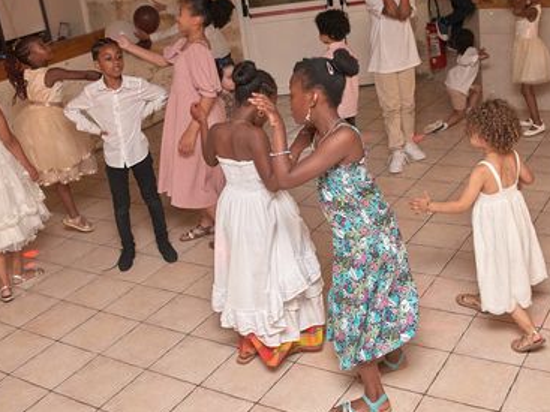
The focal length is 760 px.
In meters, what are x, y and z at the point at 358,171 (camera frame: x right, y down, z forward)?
(0.33, -0.14, 3.01)

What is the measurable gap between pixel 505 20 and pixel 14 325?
187 inches

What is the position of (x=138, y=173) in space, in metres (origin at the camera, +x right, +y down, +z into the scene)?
(-0.85, -0.21, 4.76)

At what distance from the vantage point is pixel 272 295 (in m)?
3.46

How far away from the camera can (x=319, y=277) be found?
141 inches

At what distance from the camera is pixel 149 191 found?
4.79 meters

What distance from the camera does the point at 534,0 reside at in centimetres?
608

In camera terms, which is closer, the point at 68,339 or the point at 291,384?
the point at 291,384

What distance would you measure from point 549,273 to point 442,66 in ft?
13.6

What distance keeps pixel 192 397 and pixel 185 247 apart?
163 centimetres

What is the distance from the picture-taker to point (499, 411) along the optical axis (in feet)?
10.4

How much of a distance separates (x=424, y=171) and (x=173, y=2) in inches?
147

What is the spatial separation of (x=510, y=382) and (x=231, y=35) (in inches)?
230

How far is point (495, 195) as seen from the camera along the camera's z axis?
340cm

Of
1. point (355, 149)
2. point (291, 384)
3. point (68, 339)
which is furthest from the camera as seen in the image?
point (68, 339)

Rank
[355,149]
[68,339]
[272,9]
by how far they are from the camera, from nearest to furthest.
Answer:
[355,149], [68,339], [272,9]

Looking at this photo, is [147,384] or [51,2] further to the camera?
[51,2]

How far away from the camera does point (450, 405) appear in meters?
3.26

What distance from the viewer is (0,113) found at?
448cm

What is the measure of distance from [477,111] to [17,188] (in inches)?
108

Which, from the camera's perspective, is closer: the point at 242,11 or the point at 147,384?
the point at 147,384

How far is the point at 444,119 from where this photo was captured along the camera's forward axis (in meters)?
6.87

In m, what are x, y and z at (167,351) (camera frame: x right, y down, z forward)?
(-0.55, 0.75, 3.97)
